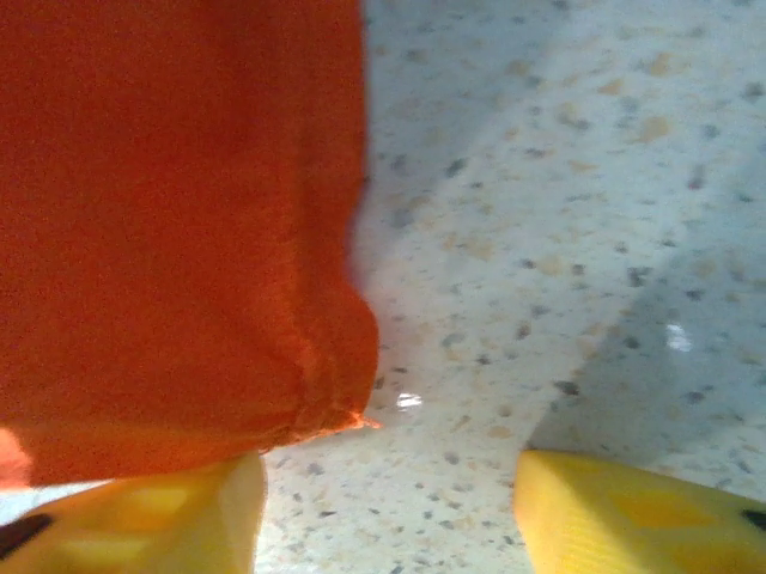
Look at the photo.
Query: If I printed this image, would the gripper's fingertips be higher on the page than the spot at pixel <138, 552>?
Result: Yes.
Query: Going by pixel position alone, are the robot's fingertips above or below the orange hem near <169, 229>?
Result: In the 2D image, the robot's fingertips are below the orange hem near <169, 229>.
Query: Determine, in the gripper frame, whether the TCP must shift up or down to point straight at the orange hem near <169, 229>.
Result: Move up.
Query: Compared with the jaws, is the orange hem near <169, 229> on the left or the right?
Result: Left, as far as I can tell.
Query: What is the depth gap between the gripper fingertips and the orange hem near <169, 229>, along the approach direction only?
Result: I'd say 0.008 m.
